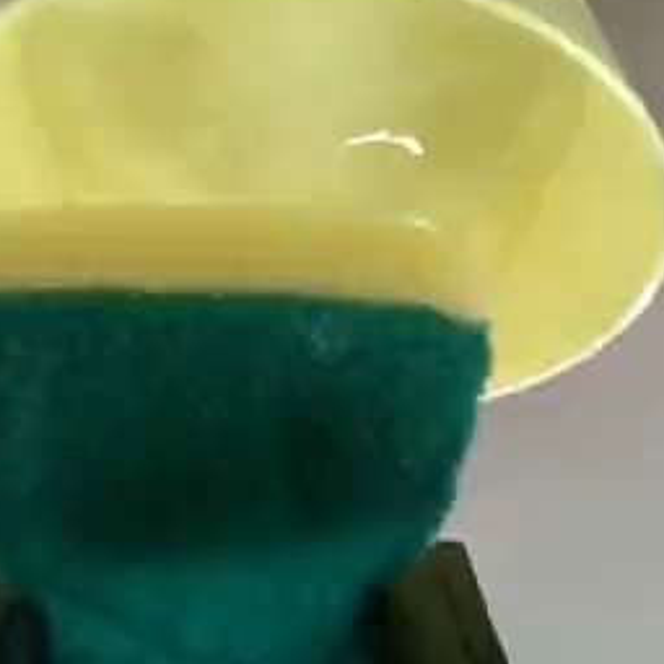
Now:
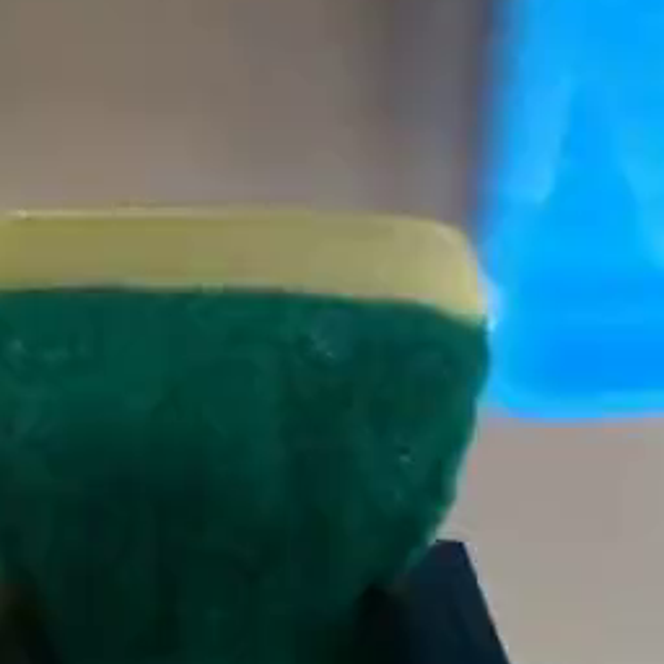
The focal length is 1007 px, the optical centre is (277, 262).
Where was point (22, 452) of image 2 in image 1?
on the gripper
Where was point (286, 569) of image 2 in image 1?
moved
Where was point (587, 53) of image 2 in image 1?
out of view
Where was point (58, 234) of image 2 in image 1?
moved
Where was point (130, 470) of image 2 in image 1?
moved
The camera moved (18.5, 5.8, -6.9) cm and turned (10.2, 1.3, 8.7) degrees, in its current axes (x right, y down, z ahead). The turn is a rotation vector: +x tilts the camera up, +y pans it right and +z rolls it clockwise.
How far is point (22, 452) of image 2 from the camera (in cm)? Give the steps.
Match in image 1: it moves with the camera, so can't triangulate
Depth by eye ≈ 10.9 cm
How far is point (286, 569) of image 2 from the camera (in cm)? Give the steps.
Match in image 1: it moved, so can't triangulate
Depth by eye ≈ 11.7 cm
